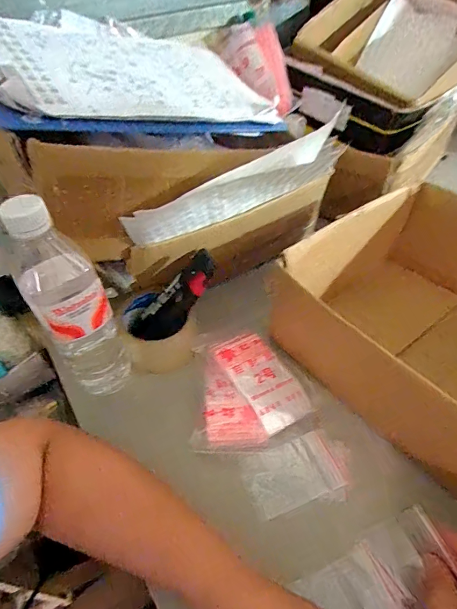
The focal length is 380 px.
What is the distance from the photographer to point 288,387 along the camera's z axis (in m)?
0.410

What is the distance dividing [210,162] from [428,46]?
0.548 metres

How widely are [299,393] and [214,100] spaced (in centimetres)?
34.4

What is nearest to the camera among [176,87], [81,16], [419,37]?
[176,87]

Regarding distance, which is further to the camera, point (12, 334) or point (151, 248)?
point (12, 334)

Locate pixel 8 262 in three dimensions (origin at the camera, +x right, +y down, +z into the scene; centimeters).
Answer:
(-30.4, -5.3, 54.3)

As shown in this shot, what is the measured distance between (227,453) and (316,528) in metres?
0.105

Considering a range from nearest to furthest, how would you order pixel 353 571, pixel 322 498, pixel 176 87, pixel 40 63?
1. pixel 353 571
2. pixel 322 498
3. pixel 40 63
4. pixel 176 87

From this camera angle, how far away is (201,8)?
0.596m

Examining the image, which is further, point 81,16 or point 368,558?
point 81,16

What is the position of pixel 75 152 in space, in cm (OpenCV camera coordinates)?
(-12.8, -12.4, 33.9)

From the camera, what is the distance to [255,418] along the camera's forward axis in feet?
1.268

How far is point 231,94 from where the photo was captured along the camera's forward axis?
1.601ft

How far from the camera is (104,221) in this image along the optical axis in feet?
1.274

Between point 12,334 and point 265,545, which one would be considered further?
point 12,334

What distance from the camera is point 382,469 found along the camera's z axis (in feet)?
1.207

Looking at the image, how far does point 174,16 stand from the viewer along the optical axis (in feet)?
1.900

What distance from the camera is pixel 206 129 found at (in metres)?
0.425

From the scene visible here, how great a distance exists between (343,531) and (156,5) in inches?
26.63

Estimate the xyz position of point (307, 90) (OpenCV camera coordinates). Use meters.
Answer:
(0.113, -0.296, 0.575)

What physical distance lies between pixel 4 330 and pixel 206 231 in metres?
0.275

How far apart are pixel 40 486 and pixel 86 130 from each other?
12.21 inches

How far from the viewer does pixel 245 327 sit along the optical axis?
460 millimetres
